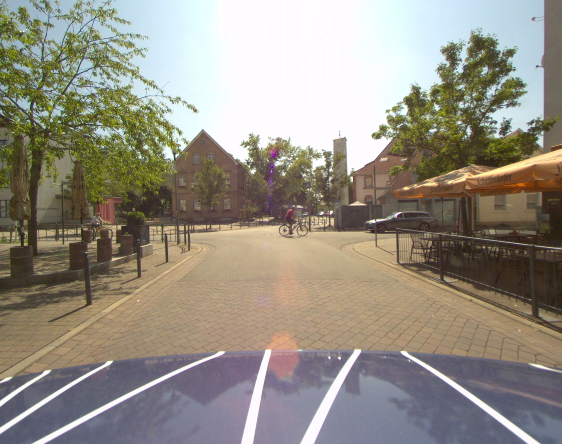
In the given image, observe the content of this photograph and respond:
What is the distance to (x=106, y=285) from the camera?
5.91 metres

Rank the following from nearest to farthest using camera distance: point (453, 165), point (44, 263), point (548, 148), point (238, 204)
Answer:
point (44, 263)
point (453, 165)
point (548, 148)
point (238, 204)

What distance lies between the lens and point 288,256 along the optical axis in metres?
9.72

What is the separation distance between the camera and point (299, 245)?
12.7 meters

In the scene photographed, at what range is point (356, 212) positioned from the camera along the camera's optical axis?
911 inches

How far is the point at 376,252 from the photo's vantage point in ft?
35.6

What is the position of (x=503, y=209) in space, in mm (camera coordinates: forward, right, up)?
(22794, 18348, 1074)

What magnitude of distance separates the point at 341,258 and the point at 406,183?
16.2 meters

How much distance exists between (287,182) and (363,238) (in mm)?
29992

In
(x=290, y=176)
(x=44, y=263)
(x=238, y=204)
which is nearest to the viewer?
(x=44, y=263)

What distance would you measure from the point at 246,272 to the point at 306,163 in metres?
37.0

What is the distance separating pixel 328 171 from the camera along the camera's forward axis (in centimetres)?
2775

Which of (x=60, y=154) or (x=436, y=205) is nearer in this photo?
(x=60, y=154)

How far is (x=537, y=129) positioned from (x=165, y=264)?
40.2ft

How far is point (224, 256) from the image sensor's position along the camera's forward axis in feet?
32.0

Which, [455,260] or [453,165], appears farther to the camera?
[453,165]

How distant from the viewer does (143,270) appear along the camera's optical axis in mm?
7394

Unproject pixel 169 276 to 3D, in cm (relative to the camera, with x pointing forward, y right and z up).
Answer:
(691, -299, -143)

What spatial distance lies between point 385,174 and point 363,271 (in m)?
35.1

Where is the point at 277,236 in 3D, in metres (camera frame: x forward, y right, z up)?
(17.25, -0.28, -0.92)

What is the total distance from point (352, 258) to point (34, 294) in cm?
892

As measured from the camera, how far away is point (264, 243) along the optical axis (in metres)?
13.4

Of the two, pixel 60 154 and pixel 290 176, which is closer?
pixel 60 154
